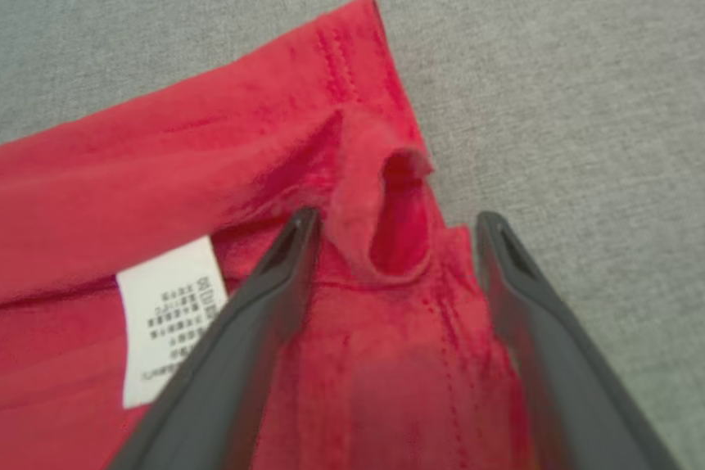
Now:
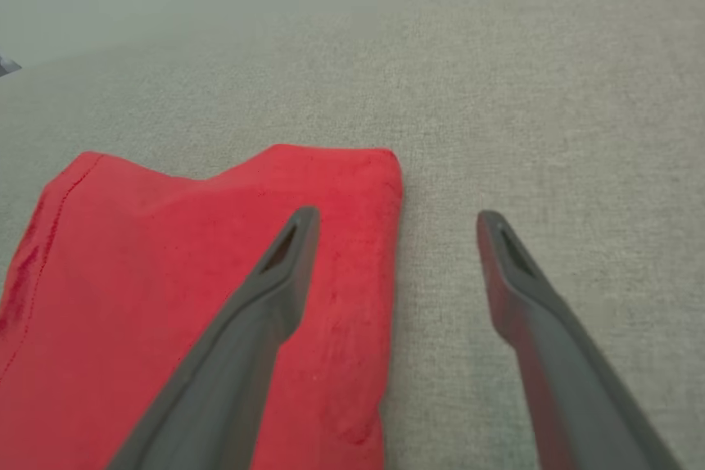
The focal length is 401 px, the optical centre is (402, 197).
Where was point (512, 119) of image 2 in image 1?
[212, 31]
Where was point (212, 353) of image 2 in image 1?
on the gripper
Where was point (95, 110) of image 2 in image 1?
out of view
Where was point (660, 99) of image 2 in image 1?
out of view
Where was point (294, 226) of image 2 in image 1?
on the gripper
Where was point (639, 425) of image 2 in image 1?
on the gripper
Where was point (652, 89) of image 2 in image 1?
out of view
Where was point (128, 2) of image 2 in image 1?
out of view
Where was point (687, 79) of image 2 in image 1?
out of view
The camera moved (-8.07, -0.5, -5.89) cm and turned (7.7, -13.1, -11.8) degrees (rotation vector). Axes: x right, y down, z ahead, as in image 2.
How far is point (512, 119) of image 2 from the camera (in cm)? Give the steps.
In image 1: (212, 31)
Lens distortion: small
With the camera's turn undone = (212, 31) rotated by (-7.7, 13.1, 11.8) degrees = (348, 77)
Parallax in x = 348 - 512 = -164 px
Pixels from centre = 348 - 402 = -54 px
Depth = (focal length * move right - pixels from centre * move ahead) / parallax = (401 * (-8.07) - (-54) * (-5.89)) / (-164) = (-3236.07 - 318.06) / (-164) = -3554.13 / (-164) = 21.7 cm
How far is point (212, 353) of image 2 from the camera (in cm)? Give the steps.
In image 1: it moves with the camera, so can't triangulate
Depth: about 6.6 cm
